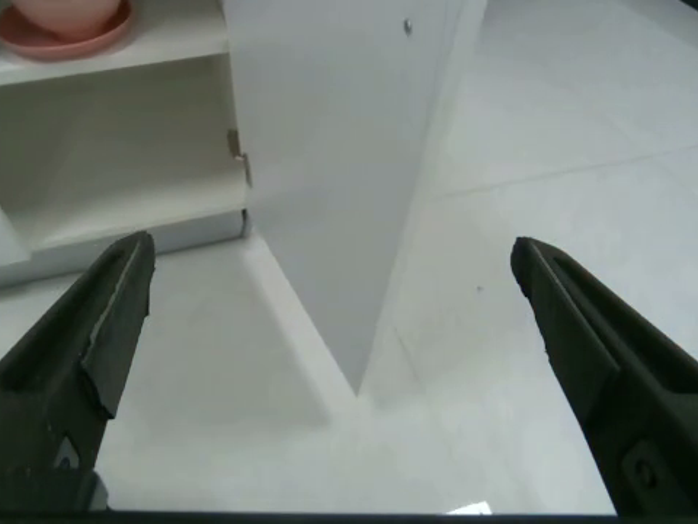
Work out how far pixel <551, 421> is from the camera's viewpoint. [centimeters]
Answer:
74.1 centimeters
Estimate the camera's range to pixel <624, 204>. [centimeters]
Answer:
103.2 centimeters
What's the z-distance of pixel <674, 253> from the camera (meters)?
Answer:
0.963 meters
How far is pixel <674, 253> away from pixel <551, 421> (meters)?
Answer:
0.462 meters
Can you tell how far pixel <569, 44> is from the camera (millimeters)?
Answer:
1386 millimeters
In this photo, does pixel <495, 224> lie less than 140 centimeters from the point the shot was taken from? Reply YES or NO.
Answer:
YES
